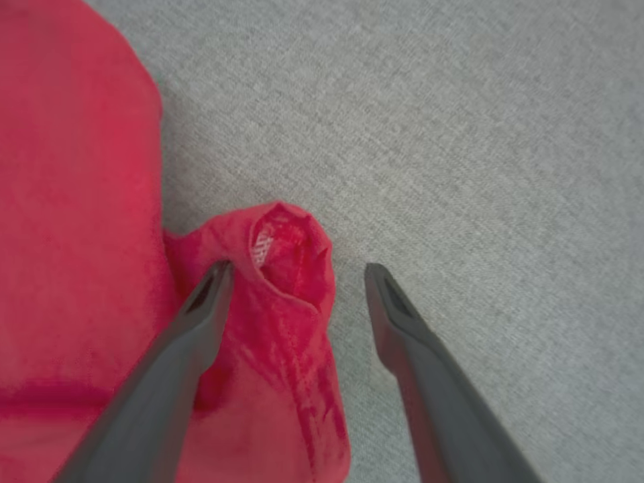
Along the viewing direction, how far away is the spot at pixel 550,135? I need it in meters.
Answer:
0.143 meters
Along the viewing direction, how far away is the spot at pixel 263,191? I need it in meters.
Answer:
0.122 meters
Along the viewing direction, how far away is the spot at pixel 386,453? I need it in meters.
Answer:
0.129 meters
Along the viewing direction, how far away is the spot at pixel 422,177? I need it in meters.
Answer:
0.132 meters
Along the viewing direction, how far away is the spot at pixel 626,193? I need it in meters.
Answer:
0.149 meters
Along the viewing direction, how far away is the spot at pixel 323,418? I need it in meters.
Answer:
0.114 meters
